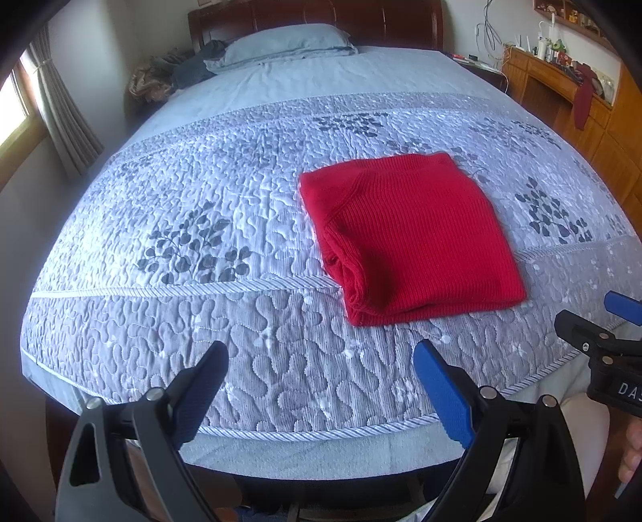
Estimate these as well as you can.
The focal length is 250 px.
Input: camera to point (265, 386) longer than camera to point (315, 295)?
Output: nope
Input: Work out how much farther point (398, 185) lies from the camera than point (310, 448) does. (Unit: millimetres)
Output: approximately 103 mm
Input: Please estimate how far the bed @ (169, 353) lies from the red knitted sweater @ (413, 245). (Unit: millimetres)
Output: approximately 294 mm
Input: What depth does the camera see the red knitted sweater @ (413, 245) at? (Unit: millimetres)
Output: approximately 248 mm
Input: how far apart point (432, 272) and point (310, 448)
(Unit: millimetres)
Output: approximately 209 mm
